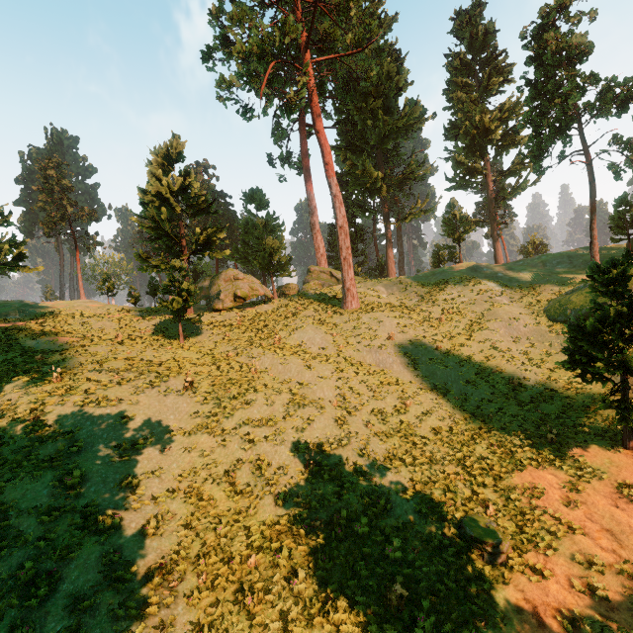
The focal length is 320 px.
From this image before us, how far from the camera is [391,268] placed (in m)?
50.9

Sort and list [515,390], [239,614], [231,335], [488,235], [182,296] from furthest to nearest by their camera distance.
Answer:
[488,235] → [231,335] → [182,296] → [515,390] → [239,614]

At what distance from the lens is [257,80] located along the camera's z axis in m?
25.1

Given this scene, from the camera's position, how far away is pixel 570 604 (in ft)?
29.7

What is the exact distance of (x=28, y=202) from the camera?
66.8 m

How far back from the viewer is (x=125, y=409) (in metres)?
15.0

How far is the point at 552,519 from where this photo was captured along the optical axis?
1164 cm

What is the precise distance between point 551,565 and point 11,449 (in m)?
19.5

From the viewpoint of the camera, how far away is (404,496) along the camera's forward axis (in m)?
12.6

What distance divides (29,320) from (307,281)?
2953cm

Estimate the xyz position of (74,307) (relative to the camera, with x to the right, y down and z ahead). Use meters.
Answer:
(-25.07, -0.97, 32.81)

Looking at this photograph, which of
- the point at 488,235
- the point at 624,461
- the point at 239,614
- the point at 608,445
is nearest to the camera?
the point at 239,614

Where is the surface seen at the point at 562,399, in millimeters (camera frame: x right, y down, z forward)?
(14391, 4835, 18531)

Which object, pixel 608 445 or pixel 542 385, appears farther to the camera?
pixel 542 385

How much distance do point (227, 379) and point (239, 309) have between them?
15202 millimetres

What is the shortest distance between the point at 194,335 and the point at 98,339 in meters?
6.39

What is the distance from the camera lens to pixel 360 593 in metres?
9.25

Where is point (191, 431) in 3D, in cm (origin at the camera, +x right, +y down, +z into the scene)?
(-588, 541, 1487)

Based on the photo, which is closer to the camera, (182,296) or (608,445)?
(608,445)

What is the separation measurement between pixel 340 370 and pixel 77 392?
551 inches

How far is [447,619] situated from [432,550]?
6.85 feet

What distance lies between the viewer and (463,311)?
95.2 ft

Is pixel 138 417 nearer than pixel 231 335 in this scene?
Yes
